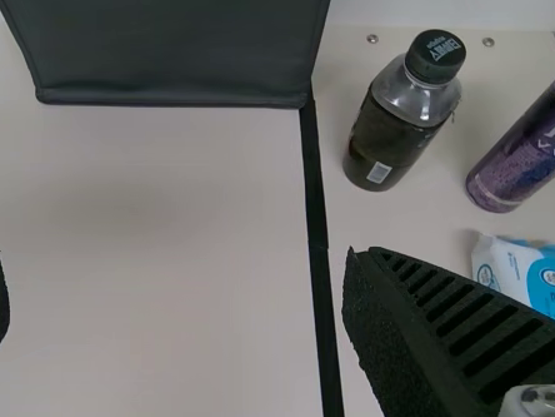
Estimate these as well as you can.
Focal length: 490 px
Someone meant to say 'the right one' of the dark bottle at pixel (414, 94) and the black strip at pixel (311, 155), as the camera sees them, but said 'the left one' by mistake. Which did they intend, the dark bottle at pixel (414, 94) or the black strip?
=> the dark bottle
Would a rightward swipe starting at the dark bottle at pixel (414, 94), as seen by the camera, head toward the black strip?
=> no
